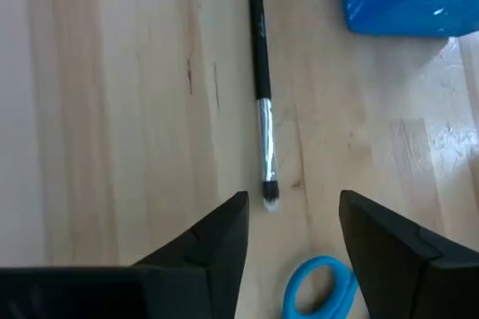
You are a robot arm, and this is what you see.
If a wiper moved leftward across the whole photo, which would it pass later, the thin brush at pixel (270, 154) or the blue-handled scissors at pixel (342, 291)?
the thin brush
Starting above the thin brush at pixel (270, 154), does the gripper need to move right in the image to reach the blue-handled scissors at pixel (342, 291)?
yes
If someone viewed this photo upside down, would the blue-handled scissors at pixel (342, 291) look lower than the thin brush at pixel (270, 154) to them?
no
